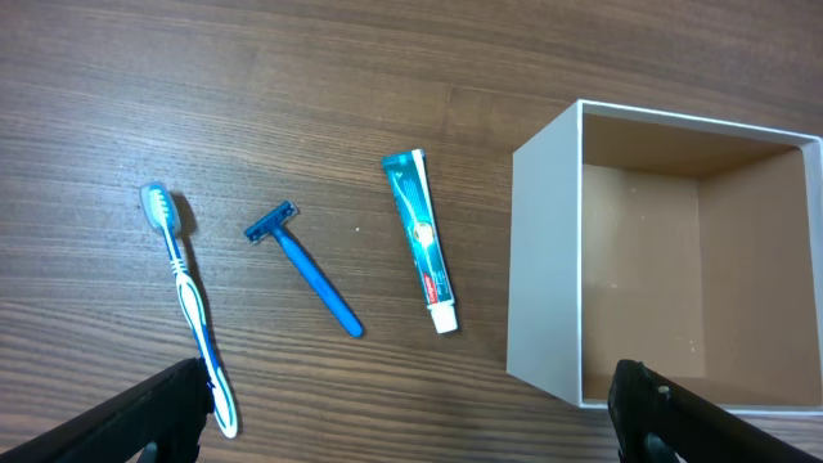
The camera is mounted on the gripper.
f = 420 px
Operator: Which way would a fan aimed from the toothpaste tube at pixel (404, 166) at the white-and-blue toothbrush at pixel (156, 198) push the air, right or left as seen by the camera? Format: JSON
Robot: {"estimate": "left"}
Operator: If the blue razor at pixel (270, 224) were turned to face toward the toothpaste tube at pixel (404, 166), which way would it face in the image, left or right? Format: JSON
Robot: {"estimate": "right"}
